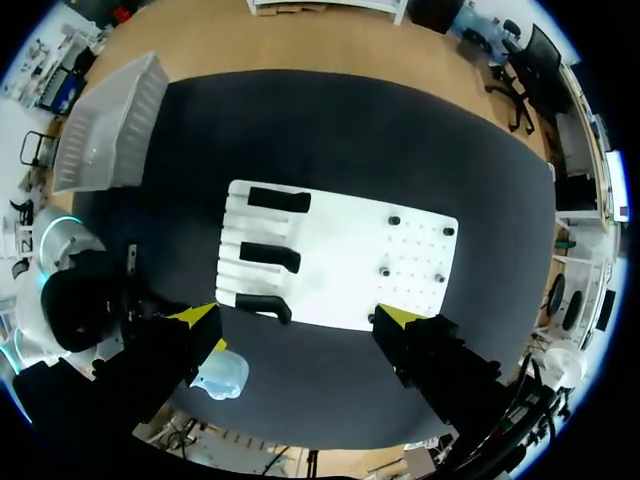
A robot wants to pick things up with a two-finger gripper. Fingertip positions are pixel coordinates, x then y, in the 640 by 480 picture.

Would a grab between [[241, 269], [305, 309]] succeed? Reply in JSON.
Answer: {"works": false, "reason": "slips"}

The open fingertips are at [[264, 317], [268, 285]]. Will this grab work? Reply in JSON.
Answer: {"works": true}

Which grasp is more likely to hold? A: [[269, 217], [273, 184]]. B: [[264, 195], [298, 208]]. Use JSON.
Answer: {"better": "A", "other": "too_narrow"}

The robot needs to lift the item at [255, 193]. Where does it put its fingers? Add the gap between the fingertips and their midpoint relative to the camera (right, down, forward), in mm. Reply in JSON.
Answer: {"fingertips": [[277, 220], [284, 183]], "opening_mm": 42, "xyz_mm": [-28, -36, 232]}

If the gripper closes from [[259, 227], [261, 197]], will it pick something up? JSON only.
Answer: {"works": false, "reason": "misses"}

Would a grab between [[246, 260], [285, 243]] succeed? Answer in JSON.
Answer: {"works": false, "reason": "finger_hits_object"}

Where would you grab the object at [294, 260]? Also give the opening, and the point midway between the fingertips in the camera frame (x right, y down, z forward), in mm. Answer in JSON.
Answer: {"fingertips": [[270, 272], [275, 235]], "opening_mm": 42, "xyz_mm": [-38, 23, 235]}

